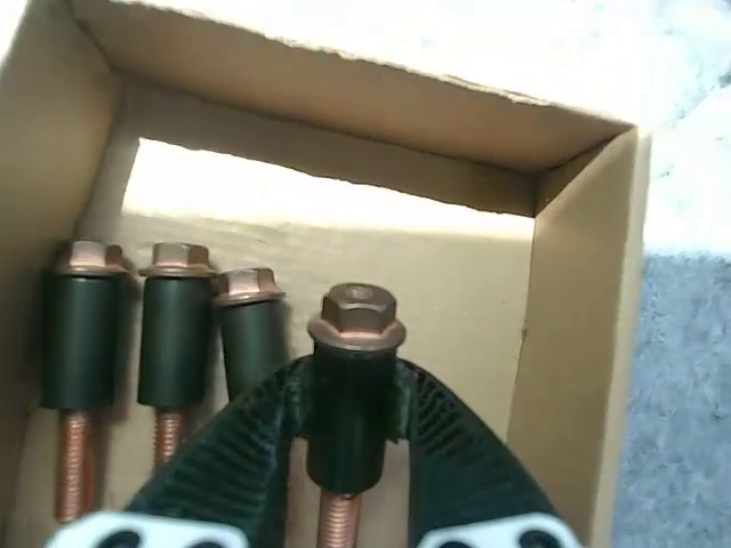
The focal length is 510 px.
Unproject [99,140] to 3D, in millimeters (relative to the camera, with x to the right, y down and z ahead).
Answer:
(-80, -38, 148)

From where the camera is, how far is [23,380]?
0.135 metres

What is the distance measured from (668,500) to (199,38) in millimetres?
203

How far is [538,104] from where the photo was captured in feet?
0.431

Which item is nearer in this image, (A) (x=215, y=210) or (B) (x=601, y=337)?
(B) (x=601, y=337)

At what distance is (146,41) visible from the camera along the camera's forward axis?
0.132m

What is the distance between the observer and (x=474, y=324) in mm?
171

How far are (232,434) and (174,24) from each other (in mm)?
96

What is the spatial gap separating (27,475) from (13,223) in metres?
0.075

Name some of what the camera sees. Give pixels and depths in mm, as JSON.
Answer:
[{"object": "cardboard box", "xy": [570, 378], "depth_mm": 142}]

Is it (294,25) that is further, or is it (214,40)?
(294,25)

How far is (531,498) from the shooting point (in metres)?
0.081

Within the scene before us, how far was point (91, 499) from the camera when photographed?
0.141m

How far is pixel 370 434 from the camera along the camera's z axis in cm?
11.2

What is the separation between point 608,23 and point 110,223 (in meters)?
0.186

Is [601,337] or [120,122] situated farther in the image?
[120,122]

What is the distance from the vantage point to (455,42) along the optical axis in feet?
0.595

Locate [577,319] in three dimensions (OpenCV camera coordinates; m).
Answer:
(0.055, 0.012, 0.144)
